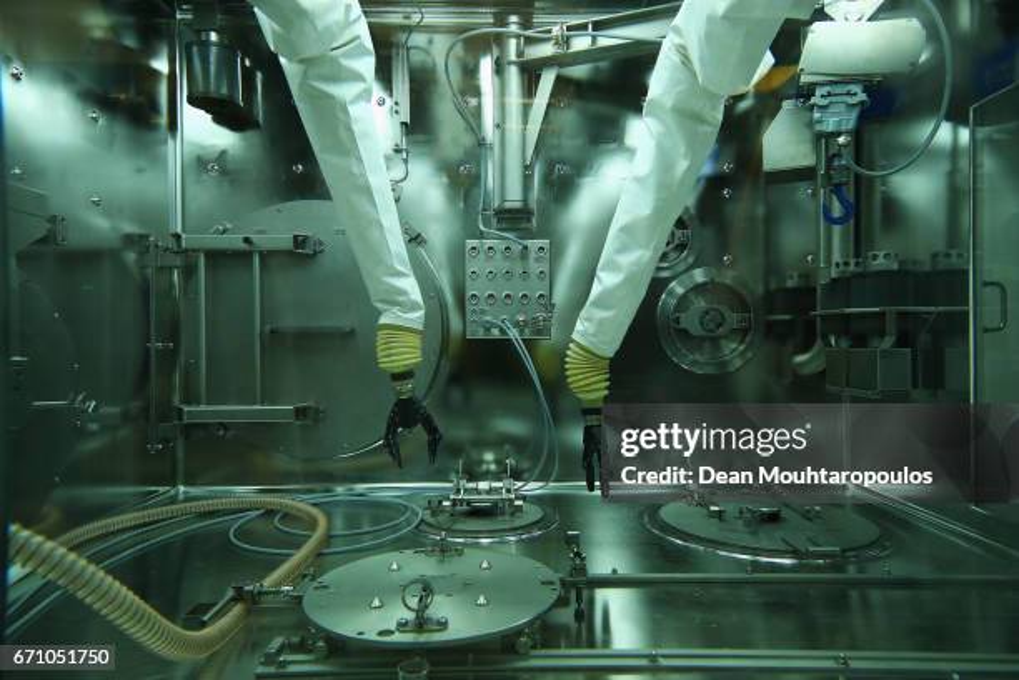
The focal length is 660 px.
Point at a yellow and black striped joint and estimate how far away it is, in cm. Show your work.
Location: (586, 375)
Edges: (575, 340), (598, 407)
Apparent span = √((598 − 575)² + (407 − 340)²) = 71 px
Physical span ≈ 20.4 cm
Depth = focal length × physical span ÷ apparent span = 660 × 20.4 ÷ 71 = 189.6 cm
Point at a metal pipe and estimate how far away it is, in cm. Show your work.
Location: (510, 127)
Edges: (510, 17), (510, 212)
Apparent span = 212 − 17 = 195 px
Physical span ≈ 70.0 cm
Depth = focal length × physical span ÷ apparent span = 660 × 70.0 ÷ 195 = 236.9 cm
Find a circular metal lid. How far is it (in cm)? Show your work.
Location: (437, 582)
Edges: (303, 605), (556, 589)
Apparent span = √((556 − 303)² + (605 − 589)²) = 254 px
Physical span ≈ 55.5 cm
Depth = focal length × physical span ÷ apparent span = 660 × 55.5 ÷ 254 = 144.2 cm
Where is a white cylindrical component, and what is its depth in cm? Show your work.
Location: (861, 49)
Edges: (803, 57), (926, 40)
Apparent span = √((926 − 803)² + (57 − 40)²) = 124 px
Physical span ≈ 37.7 cm
Depth = focal length × physical span ÷ apparent span = 660 × 37.7 ÷ 124 = 200.7 cm
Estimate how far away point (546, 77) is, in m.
2.37
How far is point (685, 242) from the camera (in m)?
2.47
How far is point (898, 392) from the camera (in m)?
2.06
